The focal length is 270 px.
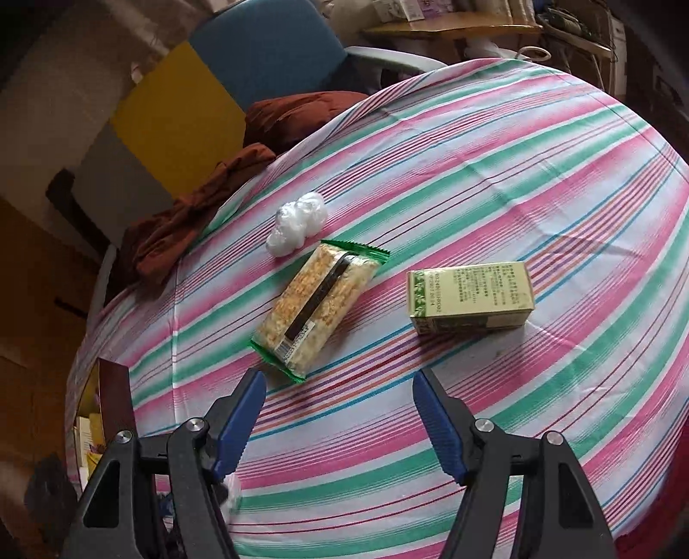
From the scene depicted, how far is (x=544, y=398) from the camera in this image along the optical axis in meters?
0.111

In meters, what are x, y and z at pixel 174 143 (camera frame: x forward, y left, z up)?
(0.617, 0.527, 0.502)

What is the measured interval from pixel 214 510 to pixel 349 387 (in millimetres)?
130

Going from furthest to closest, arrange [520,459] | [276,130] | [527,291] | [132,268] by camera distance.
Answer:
[276,130] > [132,268] > [527,291] > [520,459]

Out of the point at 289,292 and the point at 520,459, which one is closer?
the point at 520,459

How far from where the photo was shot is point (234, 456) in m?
0.072

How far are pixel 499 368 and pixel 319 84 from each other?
85.4 centimetres

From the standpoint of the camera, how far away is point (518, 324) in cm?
13.1

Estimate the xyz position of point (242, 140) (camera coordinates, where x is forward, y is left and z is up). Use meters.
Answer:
(0.684, 0.303, 0.503)

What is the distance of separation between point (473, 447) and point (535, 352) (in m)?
0.099

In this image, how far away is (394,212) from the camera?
212 millimetres

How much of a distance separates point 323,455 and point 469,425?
0.372 ft

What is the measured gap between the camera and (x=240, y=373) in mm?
207

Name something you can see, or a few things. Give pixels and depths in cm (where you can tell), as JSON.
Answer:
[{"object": "snack pack", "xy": [318, 303], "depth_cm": 18.2}, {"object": "box", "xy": [469, 296], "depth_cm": 12.9}, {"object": "brown open container", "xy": [107, 409]}, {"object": "white wad", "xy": [296, 224], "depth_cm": 21.5}]

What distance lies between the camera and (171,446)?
0.197 feet

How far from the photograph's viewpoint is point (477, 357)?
0.141 m

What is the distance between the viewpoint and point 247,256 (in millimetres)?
266

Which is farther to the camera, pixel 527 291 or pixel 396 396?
pixel 396 396
